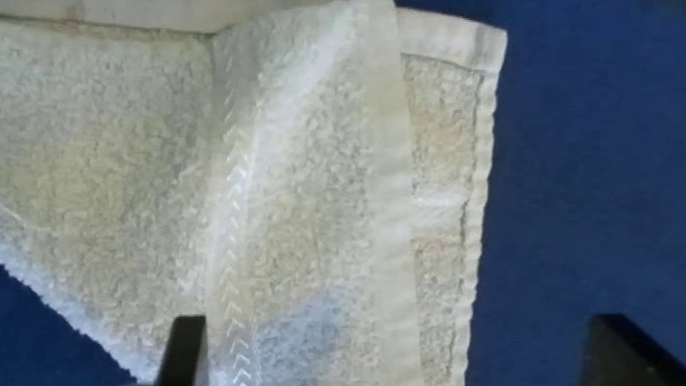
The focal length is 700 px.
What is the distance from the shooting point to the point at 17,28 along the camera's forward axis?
205mm

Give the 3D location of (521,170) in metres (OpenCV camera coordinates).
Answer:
(0.063, -0.008, 0.260)

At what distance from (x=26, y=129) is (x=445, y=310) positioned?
6.05 inches

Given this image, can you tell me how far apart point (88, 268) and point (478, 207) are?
0.443 ft

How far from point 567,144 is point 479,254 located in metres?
0.050

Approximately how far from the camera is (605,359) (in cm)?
15.5

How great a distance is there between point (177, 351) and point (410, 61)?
0.142 m

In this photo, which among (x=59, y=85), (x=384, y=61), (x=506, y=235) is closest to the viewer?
(x=59, y=85)

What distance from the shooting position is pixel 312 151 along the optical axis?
23.3 cm

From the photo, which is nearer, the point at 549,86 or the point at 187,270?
the point at 187,270

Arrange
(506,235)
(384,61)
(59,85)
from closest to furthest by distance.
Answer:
(59,85), (384,61), (506,235)

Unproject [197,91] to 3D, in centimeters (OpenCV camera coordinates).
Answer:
(-4.6, -3.2, 22.2)

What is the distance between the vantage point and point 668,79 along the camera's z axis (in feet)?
0.884

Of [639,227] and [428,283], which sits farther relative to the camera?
[639,227]

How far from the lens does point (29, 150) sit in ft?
0.686

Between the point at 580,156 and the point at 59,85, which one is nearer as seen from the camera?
the point at 59,85

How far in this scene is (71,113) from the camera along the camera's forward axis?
212mm

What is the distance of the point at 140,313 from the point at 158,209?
0.115 feet

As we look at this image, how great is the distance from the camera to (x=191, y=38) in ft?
0.728

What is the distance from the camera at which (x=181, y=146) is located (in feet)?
0.727

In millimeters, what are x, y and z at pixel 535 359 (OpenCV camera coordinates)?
(72, 63, 270)

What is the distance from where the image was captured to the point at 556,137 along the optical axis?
0.858 feet

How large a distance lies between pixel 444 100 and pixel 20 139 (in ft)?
0.454
